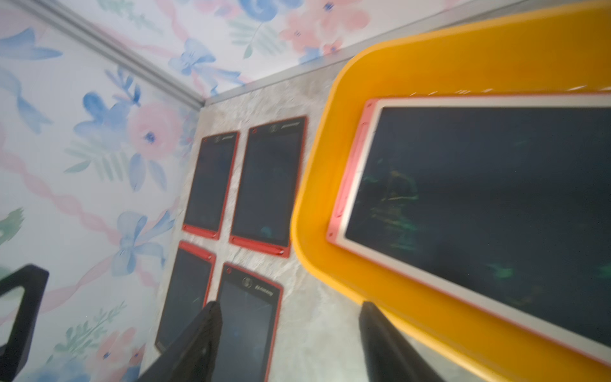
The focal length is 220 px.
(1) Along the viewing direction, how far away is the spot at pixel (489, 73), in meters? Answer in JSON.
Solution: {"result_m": 0.217}
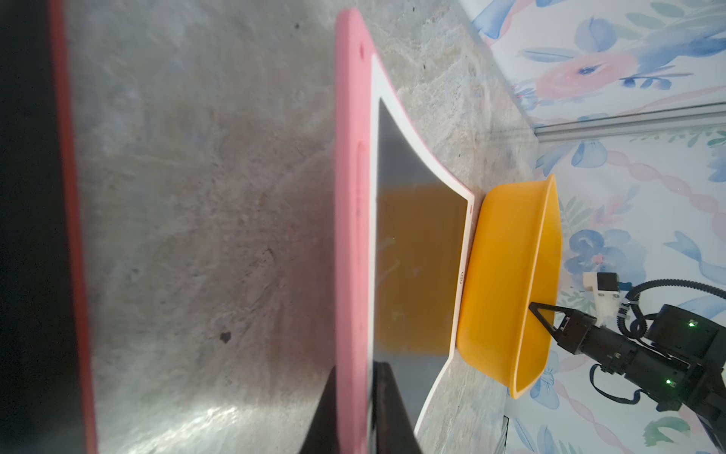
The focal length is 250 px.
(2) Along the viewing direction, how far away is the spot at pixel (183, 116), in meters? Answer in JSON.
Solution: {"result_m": 0.090}
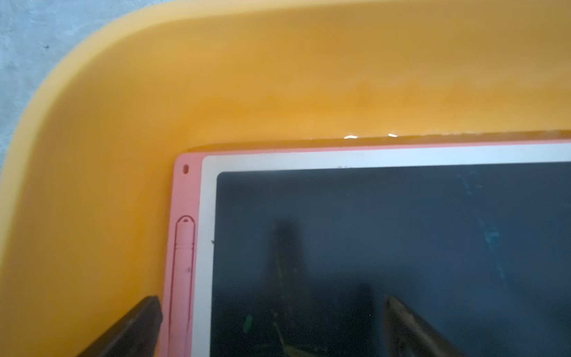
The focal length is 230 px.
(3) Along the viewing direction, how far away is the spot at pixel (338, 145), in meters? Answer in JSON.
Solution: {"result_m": 0.124}
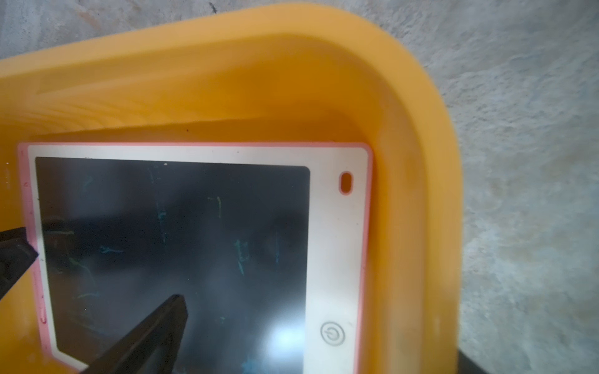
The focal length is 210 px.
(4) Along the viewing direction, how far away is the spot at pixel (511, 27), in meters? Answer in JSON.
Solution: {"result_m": 0.106}
